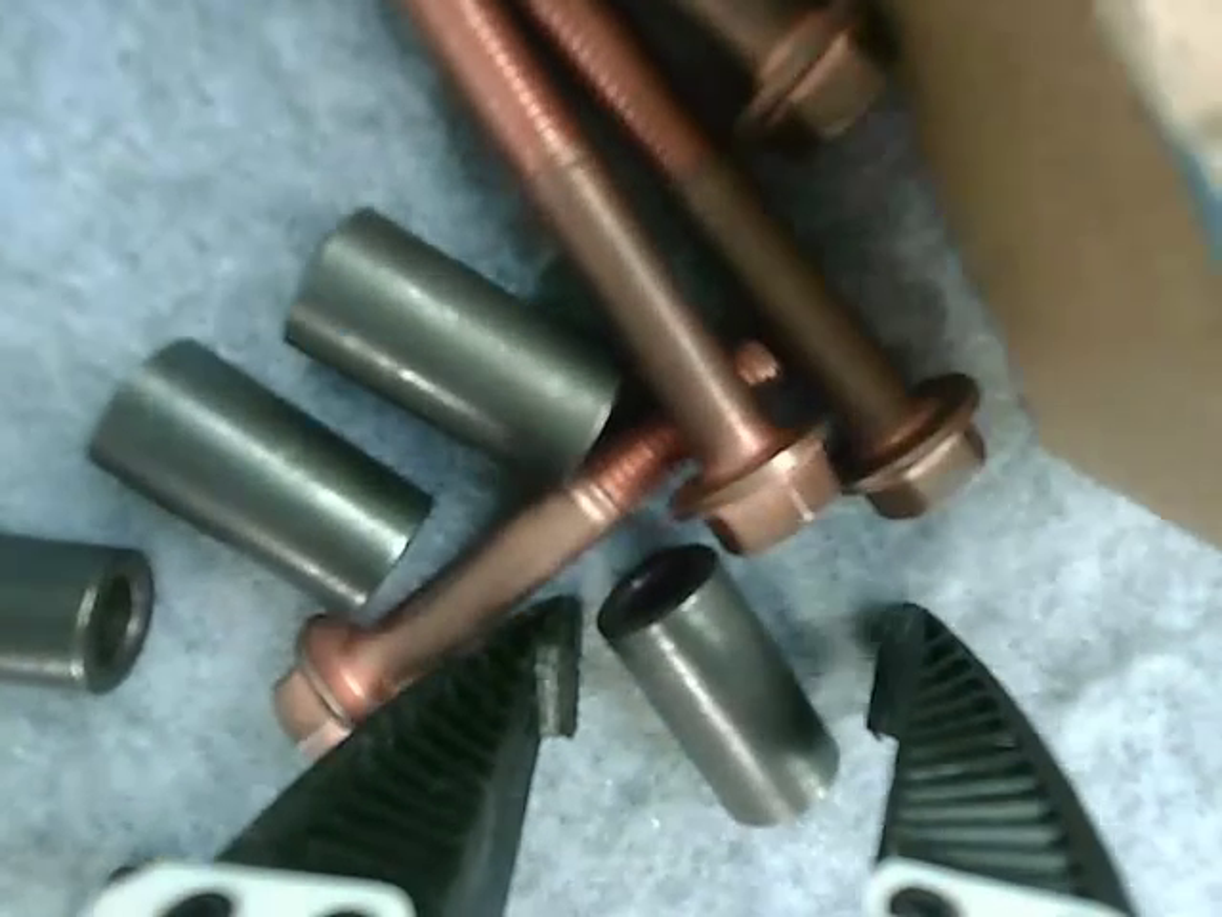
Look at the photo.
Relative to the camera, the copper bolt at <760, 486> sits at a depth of 89 mm.
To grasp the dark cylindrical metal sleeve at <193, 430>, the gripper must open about 16 mm.
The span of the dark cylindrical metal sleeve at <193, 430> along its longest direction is 33 mm.
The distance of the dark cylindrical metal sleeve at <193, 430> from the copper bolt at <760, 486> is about 61 mm.
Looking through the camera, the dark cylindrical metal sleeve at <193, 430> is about 93 mm away.
